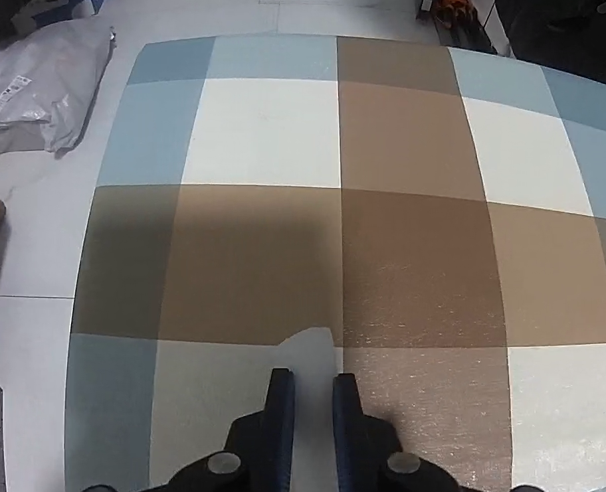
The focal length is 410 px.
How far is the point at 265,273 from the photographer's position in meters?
0.143

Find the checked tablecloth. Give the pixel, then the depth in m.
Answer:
[411,232], 0.153 m

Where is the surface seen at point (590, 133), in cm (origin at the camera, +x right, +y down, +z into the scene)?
(16.3, -6.9, 18.6)

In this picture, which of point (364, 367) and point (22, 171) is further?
point (22, 171)

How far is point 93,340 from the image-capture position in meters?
0.129

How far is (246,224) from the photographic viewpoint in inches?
5.93

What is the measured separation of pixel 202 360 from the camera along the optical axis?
0.129 m

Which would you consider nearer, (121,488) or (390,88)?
(121,488)

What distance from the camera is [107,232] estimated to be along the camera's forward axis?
0.147m

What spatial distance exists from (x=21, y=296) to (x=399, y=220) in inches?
25.61

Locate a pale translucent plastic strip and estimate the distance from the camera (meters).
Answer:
(313,356), 0.121 meters

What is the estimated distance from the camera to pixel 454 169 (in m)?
0.166

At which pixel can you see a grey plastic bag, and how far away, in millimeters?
(24,99), 588 millimeters

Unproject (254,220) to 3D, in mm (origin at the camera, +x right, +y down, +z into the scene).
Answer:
(-18, -9, 151)

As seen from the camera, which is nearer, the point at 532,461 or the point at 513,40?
the point at 532,461

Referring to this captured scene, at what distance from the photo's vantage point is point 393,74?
189mm

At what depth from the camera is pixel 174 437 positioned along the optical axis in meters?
0.117

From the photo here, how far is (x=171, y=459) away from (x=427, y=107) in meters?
0.181

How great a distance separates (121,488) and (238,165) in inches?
5.04

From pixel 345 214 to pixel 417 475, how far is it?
4.05 inches
